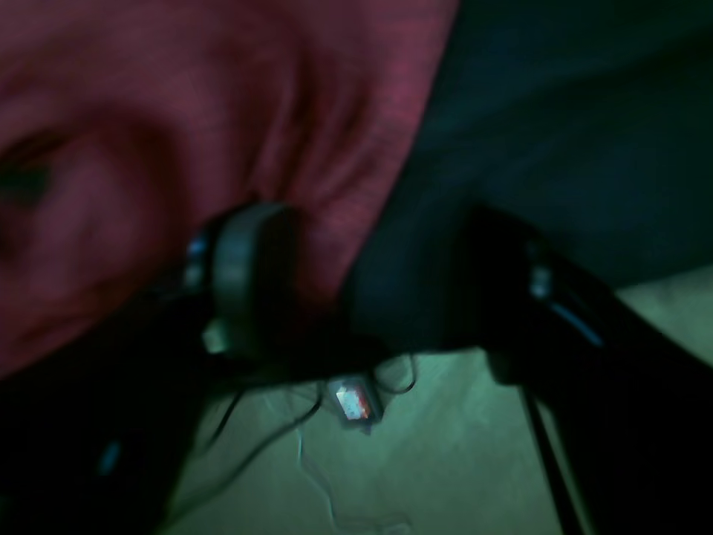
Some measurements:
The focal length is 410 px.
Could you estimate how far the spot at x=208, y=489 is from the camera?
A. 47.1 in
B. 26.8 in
A
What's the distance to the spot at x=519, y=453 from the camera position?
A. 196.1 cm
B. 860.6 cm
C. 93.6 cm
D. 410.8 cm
C
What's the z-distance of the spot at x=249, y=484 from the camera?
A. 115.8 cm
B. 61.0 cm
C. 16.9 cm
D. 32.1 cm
A
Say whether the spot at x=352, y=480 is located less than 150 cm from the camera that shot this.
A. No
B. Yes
B
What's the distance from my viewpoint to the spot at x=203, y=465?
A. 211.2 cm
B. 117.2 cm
B
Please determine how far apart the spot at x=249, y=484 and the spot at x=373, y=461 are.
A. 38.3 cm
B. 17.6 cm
A
